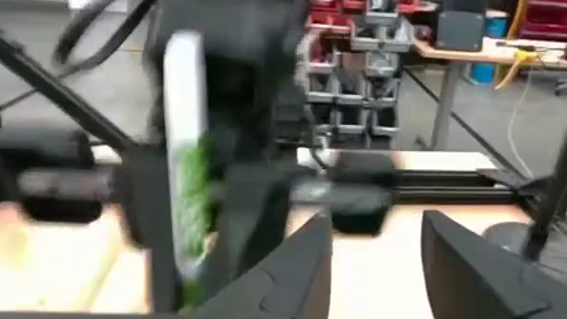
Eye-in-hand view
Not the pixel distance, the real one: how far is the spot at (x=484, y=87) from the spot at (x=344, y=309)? around 4.02 meters
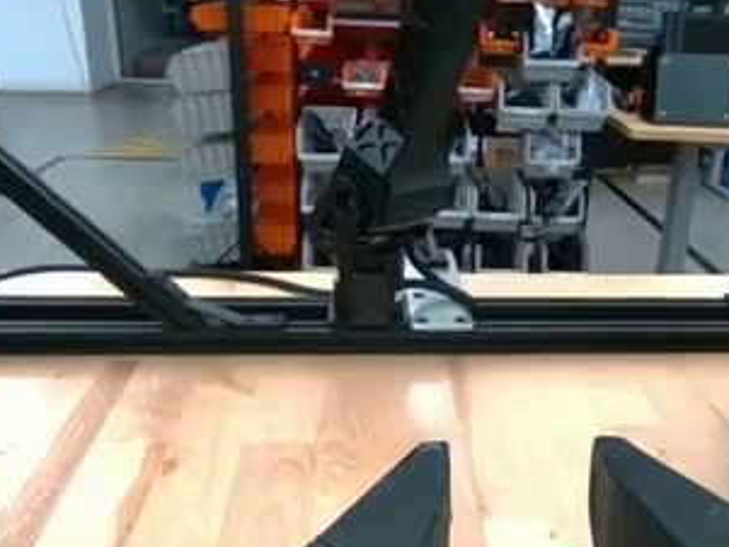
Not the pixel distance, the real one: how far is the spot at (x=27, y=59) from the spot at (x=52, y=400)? around 5.50 meters
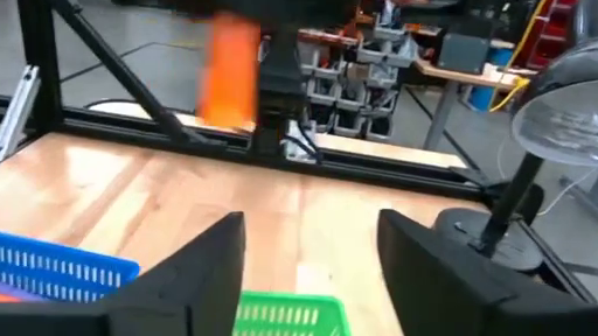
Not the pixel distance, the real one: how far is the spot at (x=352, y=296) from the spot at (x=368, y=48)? around 1.85 meters
